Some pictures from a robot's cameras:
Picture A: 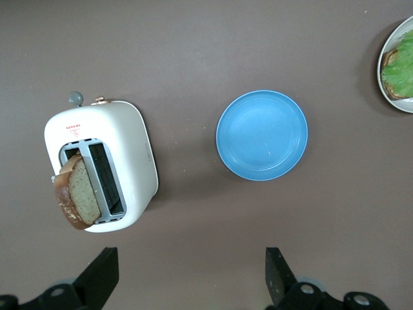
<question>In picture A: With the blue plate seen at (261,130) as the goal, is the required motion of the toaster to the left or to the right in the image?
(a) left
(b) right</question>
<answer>b</answer>
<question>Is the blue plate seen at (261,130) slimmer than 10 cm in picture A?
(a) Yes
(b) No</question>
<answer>b</answer>
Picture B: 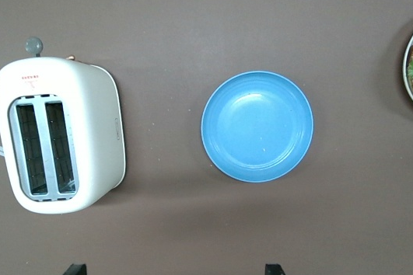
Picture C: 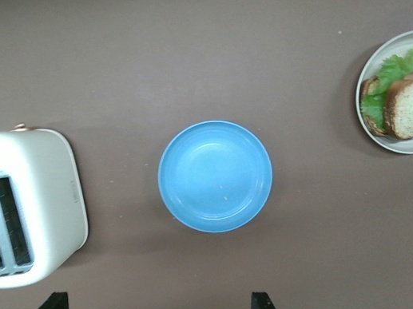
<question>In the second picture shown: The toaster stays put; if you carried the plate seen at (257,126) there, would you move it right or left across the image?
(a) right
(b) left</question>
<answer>b</answer>
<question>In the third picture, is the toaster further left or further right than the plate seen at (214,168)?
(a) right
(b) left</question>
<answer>b</answer>
